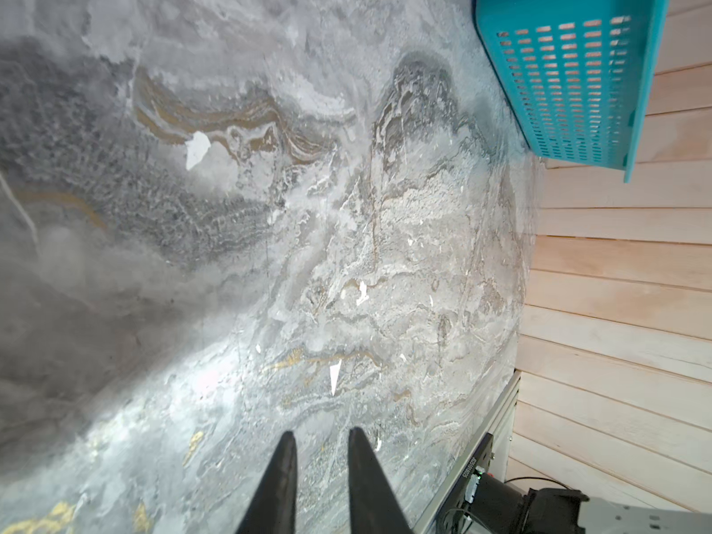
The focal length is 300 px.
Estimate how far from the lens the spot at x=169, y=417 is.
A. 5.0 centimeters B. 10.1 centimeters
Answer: B
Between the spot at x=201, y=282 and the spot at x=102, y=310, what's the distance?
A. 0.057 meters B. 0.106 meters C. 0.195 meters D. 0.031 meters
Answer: D
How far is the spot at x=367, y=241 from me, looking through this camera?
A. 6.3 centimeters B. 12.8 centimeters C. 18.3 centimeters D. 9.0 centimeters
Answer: C
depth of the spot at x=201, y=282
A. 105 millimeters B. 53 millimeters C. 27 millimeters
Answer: A
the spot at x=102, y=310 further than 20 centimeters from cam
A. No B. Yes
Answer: A
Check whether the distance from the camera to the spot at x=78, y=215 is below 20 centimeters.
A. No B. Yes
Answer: B
